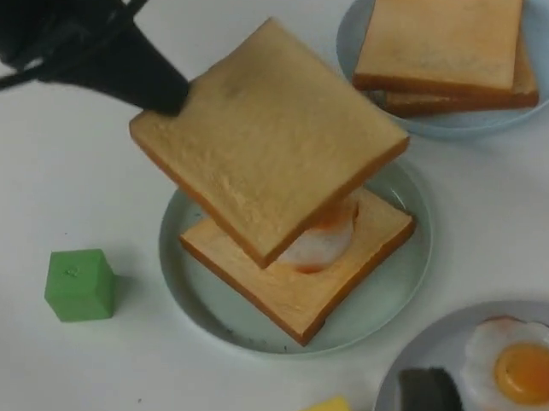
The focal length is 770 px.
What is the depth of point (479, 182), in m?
0.562
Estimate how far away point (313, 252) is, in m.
0.496
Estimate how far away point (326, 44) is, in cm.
65.8
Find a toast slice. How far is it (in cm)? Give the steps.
Position in the image: (279, 139)
Edges: (193, 198), (339, 75)
Span in the image = √((339 - 193)² + (198 - 75)²) = 191 px
Real span ≈ 11.0 cm
Distance from the camera = focal length · real span / span in the image = 770 · 11.0 / 191 = 44.3 cm
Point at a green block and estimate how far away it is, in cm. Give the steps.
Position in the image: (82, 278)
Edges: (77, 251), (82, 320)
Span in the image = √((82 - 77)² + (320 - 251)²) = 69 px
Real span ≈ 4.7 cm
Distance from the camera = focal length · real span / span in the image = 770 · 4.7 / 69 = 52.4 cm
